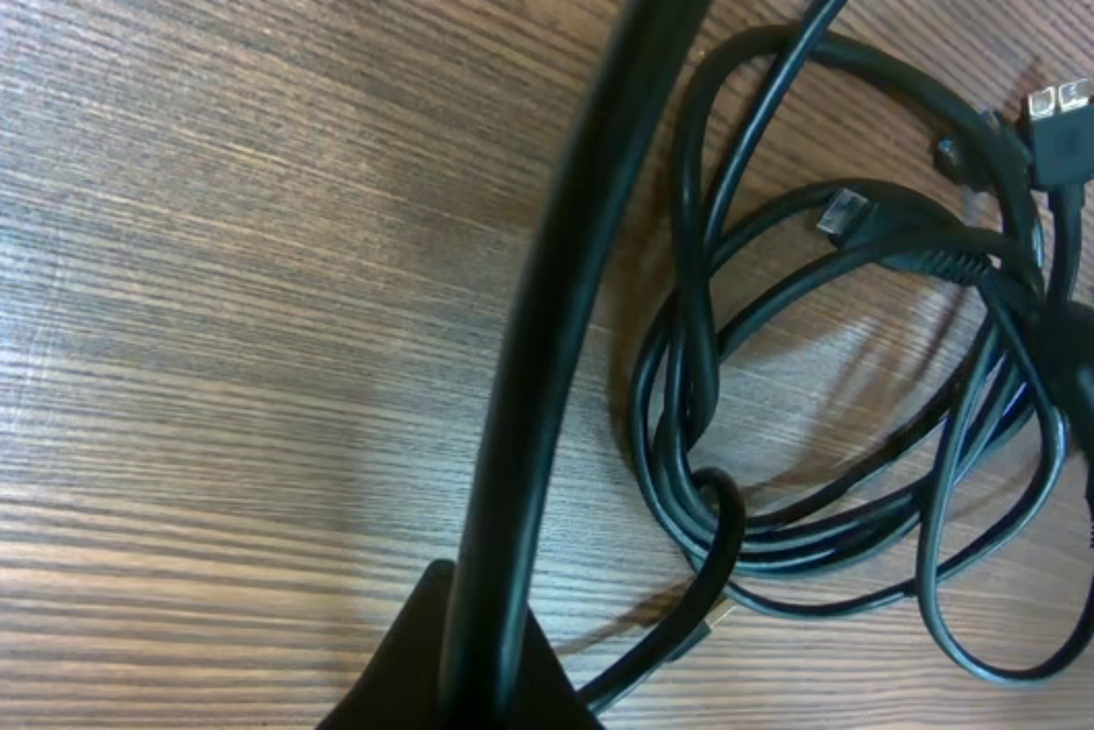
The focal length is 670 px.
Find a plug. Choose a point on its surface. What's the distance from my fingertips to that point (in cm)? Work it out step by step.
Where the fingertips would meet: pixel (468, 596), depth ≈ 9.5 cm
Plug: pixel (1059, 123), depth ≈ 17.2 cm
Forward = object depth − fingertip depth = 17.2 − 9.5 = 7.7 cm
Right of the fingertips ≈ 15.2 cm
Down from the fingertips ≈ -9.5 cm
Total distance = √(forward² + right² + down²) = √(7.7² + 15.2² + (-9.5)²) = 19.5 cm
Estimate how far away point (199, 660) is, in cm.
18.2
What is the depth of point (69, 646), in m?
0.17
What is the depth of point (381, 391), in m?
0.16
